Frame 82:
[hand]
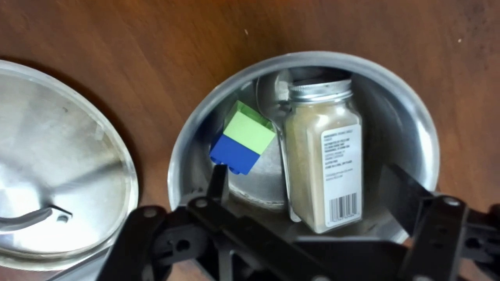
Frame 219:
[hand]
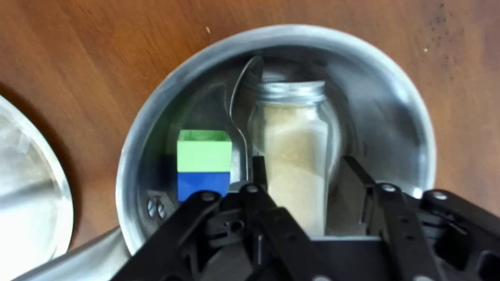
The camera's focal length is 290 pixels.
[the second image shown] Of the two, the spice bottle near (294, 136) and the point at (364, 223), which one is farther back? The spice bottle near (294, 136).
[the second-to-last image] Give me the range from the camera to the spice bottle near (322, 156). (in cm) 18.4 centimetres.
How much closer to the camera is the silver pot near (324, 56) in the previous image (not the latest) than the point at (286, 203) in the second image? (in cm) 3.3 centimetres.
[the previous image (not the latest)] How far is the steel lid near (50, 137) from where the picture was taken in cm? 22.4 centimetres.
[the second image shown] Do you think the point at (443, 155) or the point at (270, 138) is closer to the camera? The point at (270, 138).
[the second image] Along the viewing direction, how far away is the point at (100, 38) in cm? 17.7 centimetres.
